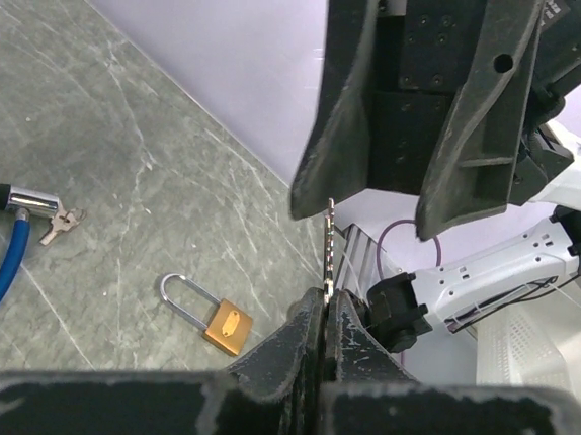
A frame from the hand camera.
1. What is the remaining forward travel for the fingers to reach the small silver key at x=67, y=220?
1) 21.4cm
2) 12.1cm
1
2. how much to nudge the hand left or right for the small silver key at x=67, y=220
1) left 28.1cm
2) right 28.1cm
1
